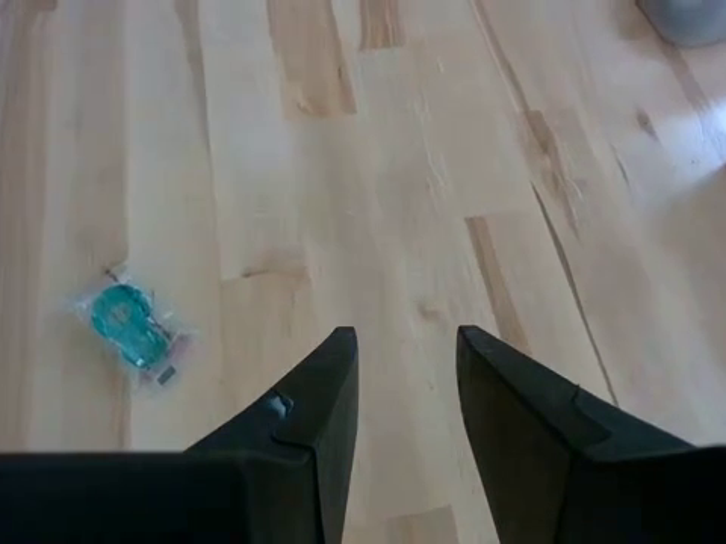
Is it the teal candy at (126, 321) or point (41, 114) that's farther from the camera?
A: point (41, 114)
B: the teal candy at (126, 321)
A
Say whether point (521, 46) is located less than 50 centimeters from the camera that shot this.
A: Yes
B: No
A
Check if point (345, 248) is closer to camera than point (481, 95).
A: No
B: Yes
B
